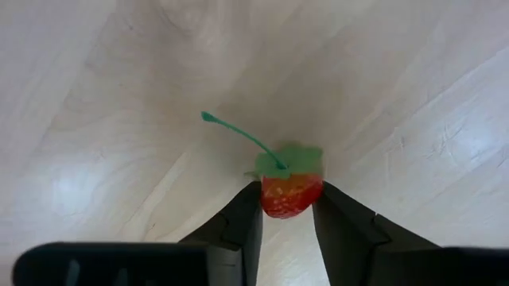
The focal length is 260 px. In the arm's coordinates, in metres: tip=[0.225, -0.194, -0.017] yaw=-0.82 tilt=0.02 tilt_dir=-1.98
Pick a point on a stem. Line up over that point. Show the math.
Stem: at (281, 167)
Going straight down, the gripper lands at: (280, 191)
Gap right in the image ≈ 0.000 m
Gap up in the image ≈ 0.011 m
Image right, in the arm's axes = (cos(yaw), sin(yaw)) = (cos(-0.82), sin(-0.82)) = (0.682, -0.731)
Image up, in the arm's axes = (-sin(yaw), cos(yaw)) = (0.731, 0.682)
Move = gap right × image right + gap up × image up = 0.000 × (0.682, -0.731) + 0.011 × (0.731, 0.682) = (0.008, 0.008) m
Goal = tip + move = (0.225, -0.194) + (0.008, 0.008) = (0.233, -0.186) m
Length of the move = √(0.008² + 0.008²) = 0.011 m
Already lined up (within 0.02 m)? 0.011 < 0.02, so yes
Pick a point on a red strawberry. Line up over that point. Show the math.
Red strawberry: at (289, 194)
Going straight down, the gripper lands at: (280, 191)
Gap right in the image ≈ 0.003 m
Gap up in the image ≈ 0.004 m
Image right, in the arm's axes = (cos(yaw), sin(yaw)) = (cos(-0.82), sin(-0.82)) = (0.682, -0.731)
Image up, in the arm's axes = (-sin(yaw), cos(yaw)) = (0.731, 0.682)
Move = gap right × image right + gap up × image up = 0.003 × (0.682, -0.731) + 0.004 × (0.731, 0.682) = (0.005, 0.001) m
Goal = tip + move = (0.225, -0.194) + (0.005, 0.001) = (0.230, -0.193) m
Length of the move = √(0.005² + 0.001²) = 0.005 m
Already lined up (within 0.02 m)? 0.005 < 0.02, so yes
